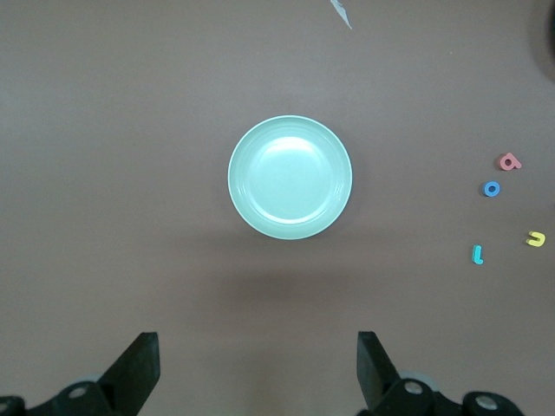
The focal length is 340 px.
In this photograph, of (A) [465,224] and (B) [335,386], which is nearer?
(A) [465,224]

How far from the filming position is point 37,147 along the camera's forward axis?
1.845ft

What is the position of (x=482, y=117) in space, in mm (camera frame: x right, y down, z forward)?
(324, -151, 533)

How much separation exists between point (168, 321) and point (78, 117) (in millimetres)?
382

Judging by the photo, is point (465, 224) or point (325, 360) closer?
point (465, 224)

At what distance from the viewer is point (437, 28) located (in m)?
0.513

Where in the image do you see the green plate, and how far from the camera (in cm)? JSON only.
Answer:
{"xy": [290, 178], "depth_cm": 55.4}

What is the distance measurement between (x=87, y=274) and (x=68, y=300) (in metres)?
0.063

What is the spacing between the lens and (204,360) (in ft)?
2.021

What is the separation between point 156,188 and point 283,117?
0.244 meters

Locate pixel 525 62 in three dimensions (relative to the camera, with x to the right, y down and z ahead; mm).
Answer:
(381, -232, 518)

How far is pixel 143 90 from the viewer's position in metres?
0.542

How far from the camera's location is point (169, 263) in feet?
1.929

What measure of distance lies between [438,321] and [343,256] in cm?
20.7

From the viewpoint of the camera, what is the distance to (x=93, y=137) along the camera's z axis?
0.557 m

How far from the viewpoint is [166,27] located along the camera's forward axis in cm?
52.6

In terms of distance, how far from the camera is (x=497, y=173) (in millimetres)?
546
